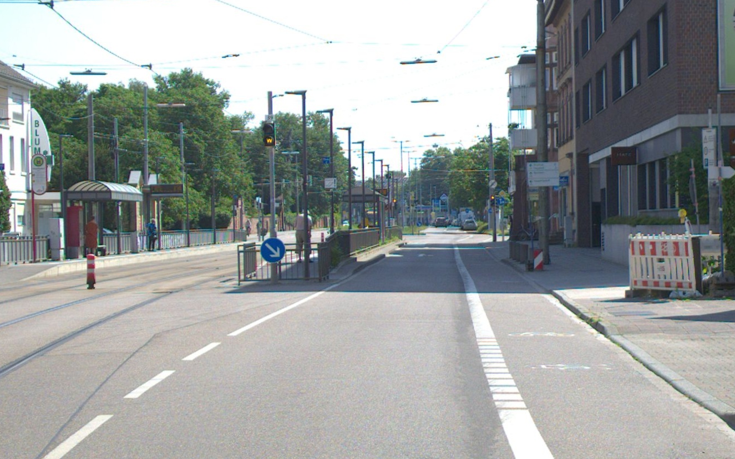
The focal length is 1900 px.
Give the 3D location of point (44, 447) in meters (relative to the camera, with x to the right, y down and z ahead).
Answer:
(-2.22, 1.49, 13.14)

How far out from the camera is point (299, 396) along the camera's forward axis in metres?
16.8

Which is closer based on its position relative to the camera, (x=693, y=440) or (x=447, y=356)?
(x=693, y=440)

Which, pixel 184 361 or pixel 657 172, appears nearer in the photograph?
pixel 184 361

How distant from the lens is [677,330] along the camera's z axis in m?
25.7

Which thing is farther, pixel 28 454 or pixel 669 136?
pixel 669 136

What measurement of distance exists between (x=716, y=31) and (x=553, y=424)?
120 feet

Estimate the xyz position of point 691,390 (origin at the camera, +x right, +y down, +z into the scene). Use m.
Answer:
(3.02, 1.49, 17.63)

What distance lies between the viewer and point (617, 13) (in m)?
76.7

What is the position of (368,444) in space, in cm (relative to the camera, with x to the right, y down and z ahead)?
(1, 150, 1329)

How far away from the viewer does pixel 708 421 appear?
14926 millimetres

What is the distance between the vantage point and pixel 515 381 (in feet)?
60.1

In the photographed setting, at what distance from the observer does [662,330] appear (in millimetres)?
25549

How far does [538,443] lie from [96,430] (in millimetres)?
3268

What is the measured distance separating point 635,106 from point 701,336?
4236 centimetres

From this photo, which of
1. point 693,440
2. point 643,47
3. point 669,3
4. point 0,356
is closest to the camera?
point 693,440

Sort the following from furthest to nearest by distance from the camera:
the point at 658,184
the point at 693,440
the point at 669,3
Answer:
the point at 658,184 > the point at 669,3 > the point at 693,440

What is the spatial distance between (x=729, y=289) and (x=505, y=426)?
1870 cm

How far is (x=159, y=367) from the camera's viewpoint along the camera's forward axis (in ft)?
65.4

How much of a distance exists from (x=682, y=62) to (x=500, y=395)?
38.1m

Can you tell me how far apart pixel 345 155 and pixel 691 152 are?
13.5 m

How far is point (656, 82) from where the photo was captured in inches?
2341

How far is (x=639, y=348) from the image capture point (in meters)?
23.0
